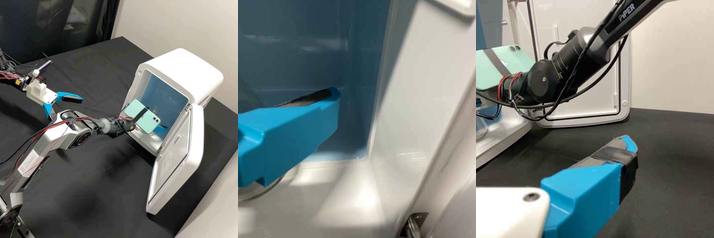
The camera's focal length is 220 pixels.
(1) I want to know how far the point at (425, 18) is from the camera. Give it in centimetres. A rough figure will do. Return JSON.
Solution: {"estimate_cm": 9}
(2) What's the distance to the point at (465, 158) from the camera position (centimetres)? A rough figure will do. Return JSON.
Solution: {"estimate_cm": 9}
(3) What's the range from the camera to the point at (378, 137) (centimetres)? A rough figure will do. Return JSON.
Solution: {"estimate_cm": 18}
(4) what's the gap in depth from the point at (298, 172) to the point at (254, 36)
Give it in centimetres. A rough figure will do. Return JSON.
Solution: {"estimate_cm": 5}
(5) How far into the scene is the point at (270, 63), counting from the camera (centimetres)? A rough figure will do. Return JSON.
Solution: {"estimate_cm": 28}
